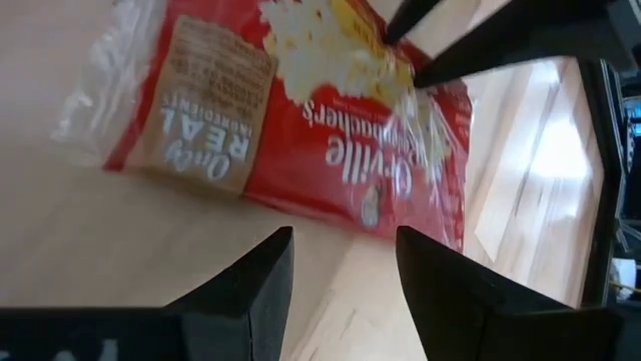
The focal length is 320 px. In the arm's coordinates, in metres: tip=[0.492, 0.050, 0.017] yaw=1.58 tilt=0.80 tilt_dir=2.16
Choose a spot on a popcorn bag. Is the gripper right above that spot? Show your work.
Popcorn bag: pixel (247, 98)
Where the gripper would land: (311, 232)
Gap right in the picture: about -0.030 m
Gap up in the picture: about 0.045 m
Picture right, in the arm's axes = (cos(yaw), sin(yaw)) = (cos(1.58), sin(1.58)) = (-0.009, 1.000)
Picture up, in the arm's axes = (-sin(yaw), cos(yaw)) = (-1.000, -0.009)
Move = gap right * picture right + gap up * picture up = -0.030 * (-0.009, 1.000) + 0.045 * (-1.000, -0.009) = (-0.045, -0.030) m
Goal = tip + move = (0.492, 0.050) + (-0.045, -0.030) = (0.447, 0.020) m
Distance to move = sqrt((-0.045)^2 + (-0.030)^2) = 0.054 m
Lined up (within 0.02 m)? 0.054 >= 0.02, so no
